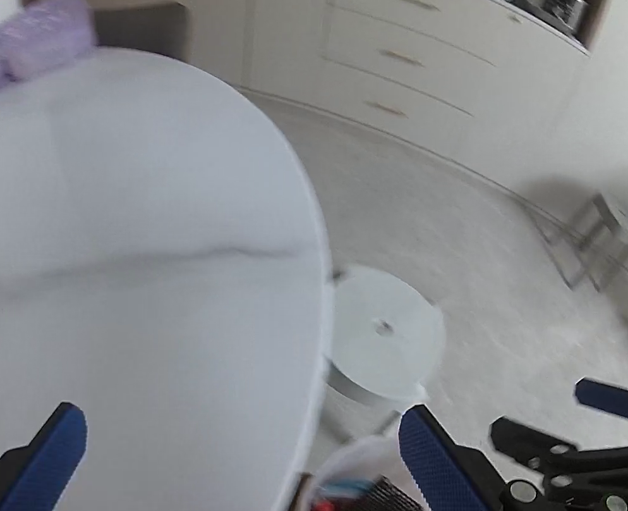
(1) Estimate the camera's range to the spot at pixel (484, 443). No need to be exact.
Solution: Looks like 107 centimeters.
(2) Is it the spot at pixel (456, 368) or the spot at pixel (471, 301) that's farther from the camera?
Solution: Looks like the spot at pixel (471, 301).
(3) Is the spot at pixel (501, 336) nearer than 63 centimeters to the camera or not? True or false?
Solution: false
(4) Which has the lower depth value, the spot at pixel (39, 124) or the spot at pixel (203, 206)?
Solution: the spot at pixel (203, 206)
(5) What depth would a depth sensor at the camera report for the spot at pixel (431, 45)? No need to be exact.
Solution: Close to 157 centimeters.
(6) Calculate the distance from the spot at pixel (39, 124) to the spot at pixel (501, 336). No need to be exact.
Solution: roughly 153 centimeters
